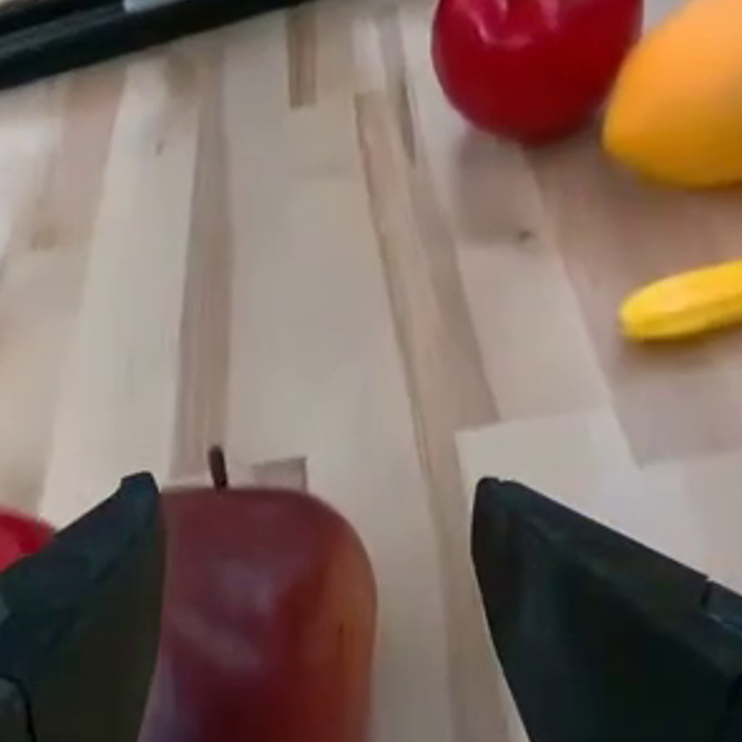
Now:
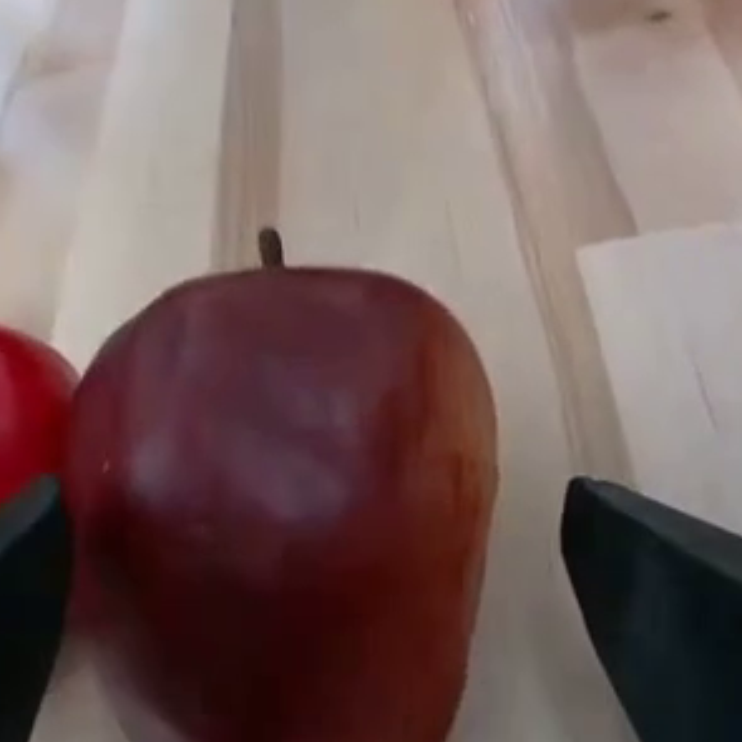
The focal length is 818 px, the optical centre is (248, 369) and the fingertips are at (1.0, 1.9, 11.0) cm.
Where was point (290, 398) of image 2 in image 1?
[227, 592]
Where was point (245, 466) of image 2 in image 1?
[197, 643]
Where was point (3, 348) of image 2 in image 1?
[19, 538]
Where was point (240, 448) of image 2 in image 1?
[194, 630]
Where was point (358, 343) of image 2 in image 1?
[276, 551]
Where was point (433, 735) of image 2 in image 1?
out of view
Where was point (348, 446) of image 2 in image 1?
[265, 627]
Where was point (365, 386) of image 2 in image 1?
[279, 584]
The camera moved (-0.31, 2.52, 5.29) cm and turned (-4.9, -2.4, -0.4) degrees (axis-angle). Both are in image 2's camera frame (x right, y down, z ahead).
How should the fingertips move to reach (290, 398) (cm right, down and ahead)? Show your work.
In image 1: (227, 592)
Lens distortion: small
With the camera's turn undone = (227, 592) rotated by (4.9, 2.4, 0.4) degrees = (260, 518)
Disparity in y = 518 - 398 = 120 px
Pixels from centre = 518 - 369 = 149 px
Depth = (focal length * move down - pixels from centre * move ahead) / disparity = (818 * 2.52 - 149 * 5.29) / 120 = (2061.36 - 788.21) / 120 = 1273.15 / 120 = 10.6 cm
Right of the camera = (x - centre x) * depth / focal length = (290 - 248) * 10.6 / 818 = 0.5 cm
Down from the camera = (y - centre y) * depth / focal length = (398 - 369) * 10.6 / 818 = 0.4 cm
From the fingertips = (right, down, depth) - fingertips = (0.5, 0.4, 10.6) - (1.0, 1.9, 11.0) = (-0.5, -1.5, -0.4) cm
Between the fingers? maybe
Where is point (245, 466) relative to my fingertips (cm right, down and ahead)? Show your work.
In image 1: (197, 643)
Lens distortion: small
With the camera's turn undone = (197, 643) rotated by (4.9, 2.4, 0.4) degrees = (231, 567)
Disparity in y = 567 - 466 = 101 px
Pixels from centre = 567 - 369 = 198 px
Depth = (focal length * move down - pixels from centre * move ahead) / disparity = (818 * 2.52 - 198 * 5.29) / 101 = (2061.36 - 1047.42) / 101 = 1013.94 / 101 = 10.0 cm
Right of the camera = (x - centre x) * depth / focal length = (245 - 248) * 10.0 / 818 = 0.0 cm
Down from the camera = (y - centre y) * depth / focal length = (466 - 369) * 10.0 / 818 = 1.2 cm
From the fingertips = (right, down, depth) - fingertips = (0.0, 1.2, 10.0) - (1.0, 1.9, 11.0) = (-1.0, -0.7, -1.0) cm
Between the fingers? maybe
